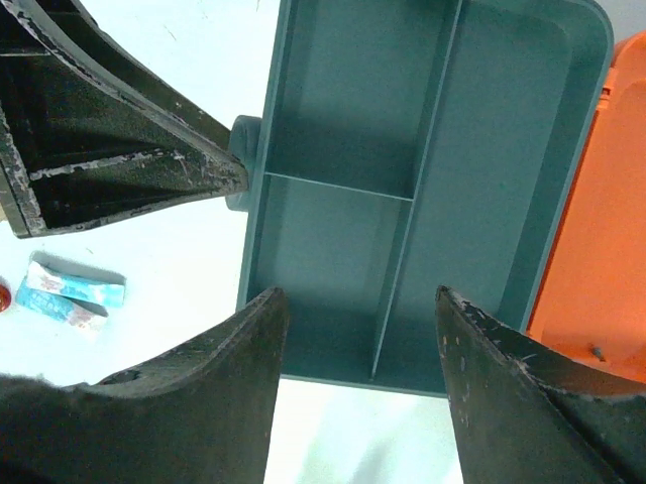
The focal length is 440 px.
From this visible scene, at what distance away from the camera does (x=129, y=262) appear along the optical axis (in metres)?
0.373

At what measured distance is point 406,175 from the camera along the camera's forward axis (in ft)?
0.772

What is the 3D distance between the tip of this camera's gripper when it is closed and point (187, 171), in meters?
0.093

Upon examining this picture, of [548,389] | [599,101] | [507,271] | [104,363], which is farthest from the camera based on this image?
[104,363]

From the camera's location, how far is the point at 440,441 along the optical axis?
404mm

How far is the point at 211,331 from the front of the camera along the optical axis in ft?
0.343

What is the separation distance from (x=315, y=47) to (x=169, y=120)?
8.5cm

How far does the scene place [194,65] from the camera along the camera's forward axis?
0.332 m

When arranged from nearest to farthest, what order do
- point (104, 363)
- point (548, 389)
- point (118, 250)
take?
point (548, 389)
point (118, 250)
point (104, 363)

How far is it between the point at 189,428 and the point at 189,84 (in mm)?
317

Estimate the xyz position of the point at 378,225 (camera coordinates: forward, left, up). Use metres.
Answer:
(0.243, -0.031, 0.009)

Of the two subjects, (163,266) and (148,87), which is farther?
(163,266)

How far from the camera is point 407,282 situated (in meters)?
0.246

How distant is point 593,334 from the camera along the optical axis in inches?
11.36

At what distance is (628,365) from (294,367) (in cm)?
24.1

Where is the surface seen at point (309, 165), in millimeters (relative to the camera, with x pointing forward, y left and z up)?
(228, 6, 40)

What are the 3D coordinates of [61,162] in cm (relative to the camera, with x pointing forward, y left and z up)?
(16.4, 9.3, 2.8)

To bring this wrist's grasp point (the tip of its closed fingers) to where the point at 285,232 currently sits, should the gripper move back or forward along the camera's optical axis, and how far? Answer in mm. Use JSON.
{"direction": "forward", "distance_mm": 94}

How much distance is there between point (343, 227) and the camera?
24.3 cm

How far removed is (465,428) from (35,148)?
0.551 ft

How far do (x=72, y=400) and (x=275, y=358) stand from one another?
0.273ft

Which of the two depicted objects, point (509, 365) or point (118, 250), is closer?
point (509, 365)

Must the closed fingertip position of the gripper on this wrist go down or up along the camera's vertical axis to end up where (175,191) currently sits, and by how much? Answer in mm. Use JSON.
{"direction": "up", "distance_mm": 39}

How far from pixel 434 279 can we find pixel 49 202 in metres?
0.187

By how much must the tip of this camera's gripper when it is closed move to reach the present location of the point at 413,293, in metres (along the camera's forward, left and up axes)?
(0.099, -0.039, -0.012)

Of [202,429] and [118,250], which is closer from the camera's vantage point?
[202,429]

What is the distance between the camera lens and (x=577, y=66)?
0.217 metres
